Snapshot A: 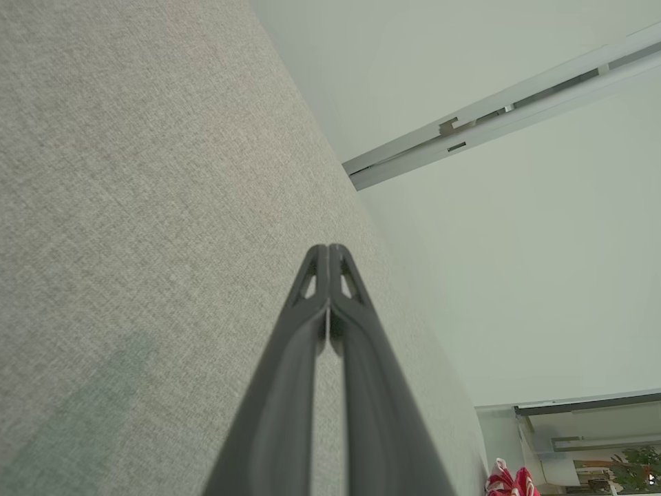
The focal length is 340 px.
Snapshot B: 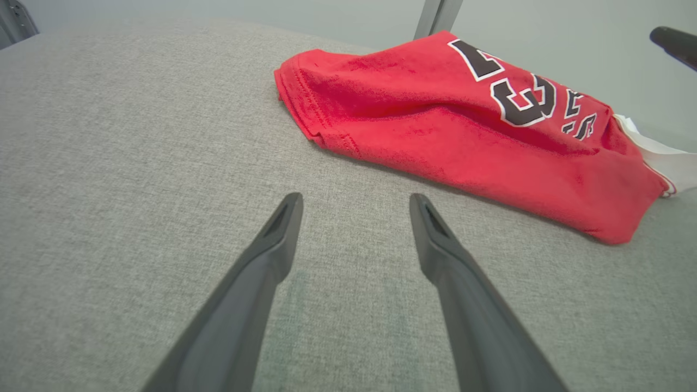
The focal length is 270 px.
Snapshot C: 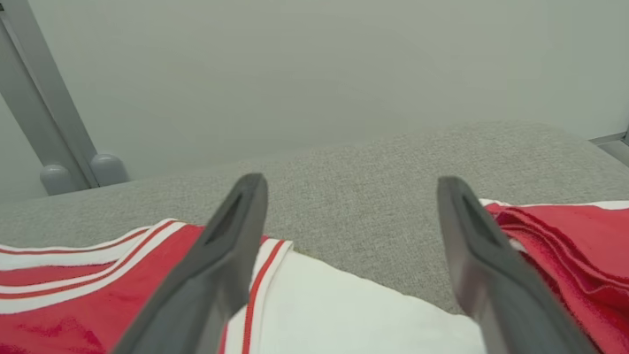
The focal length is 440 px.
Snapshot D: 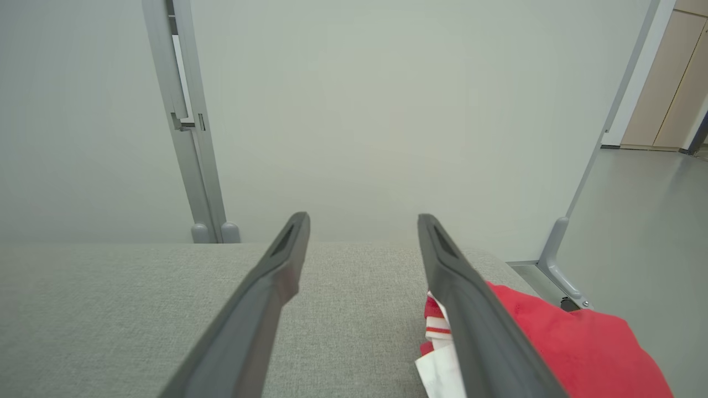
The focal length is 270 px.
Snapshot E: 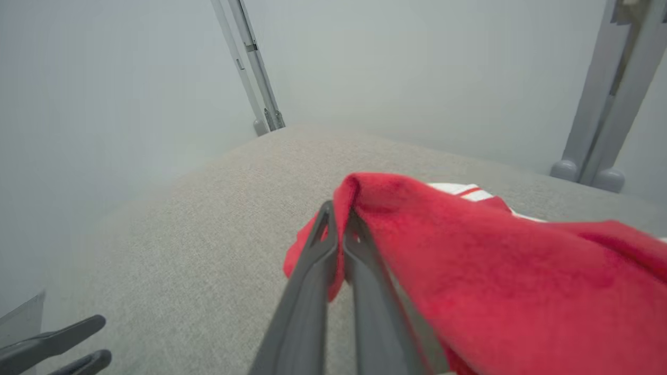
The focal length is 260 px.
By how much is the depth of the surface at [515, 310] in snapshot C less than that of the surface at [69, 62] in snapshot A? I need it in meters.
0.068
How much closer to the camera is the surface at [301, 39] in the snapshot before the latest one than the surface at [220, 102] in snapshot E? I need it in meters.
0.367
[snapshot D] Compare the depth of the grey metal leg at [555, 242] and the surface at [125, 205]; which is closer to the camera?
surface at [125, 205]
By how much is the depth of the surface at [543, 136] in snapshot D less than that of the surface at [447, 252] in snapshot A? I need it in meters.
0.137
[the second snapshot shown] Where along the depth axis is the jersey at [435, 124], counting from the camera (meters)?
0.193
